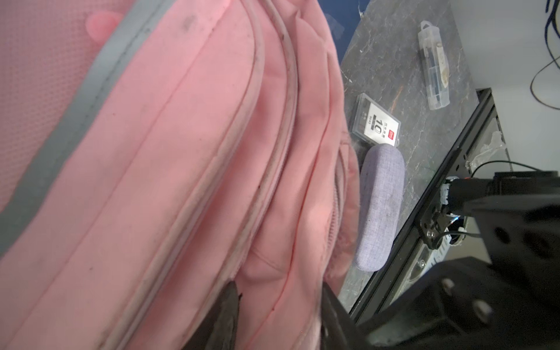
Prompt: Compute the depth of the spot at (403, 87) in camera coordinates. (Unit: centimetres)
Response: The spot at (403, 87) sits about 32.2 cm away.

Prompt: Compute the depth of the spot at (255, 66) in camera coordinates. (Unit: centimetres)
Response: The spot at (255, 66) sits about 9.3 cm away.

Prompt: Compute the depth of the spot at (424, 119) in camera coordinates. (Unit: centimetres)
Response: The spot at (424, 119) sits about 34.9 cm away.

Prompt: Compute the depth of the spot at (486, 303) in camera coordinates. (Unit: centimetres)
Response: The spot at (486, 303) sits about 7.5 cm away.

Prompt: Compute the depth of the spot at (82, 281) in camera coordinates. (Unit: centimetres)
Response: The spot at (82, 281) sits about 7.2 cm away.

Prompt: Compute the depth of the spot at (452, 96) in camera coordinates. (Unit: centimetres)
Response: The spot at (452, 96) sits about 39.3 cm away.

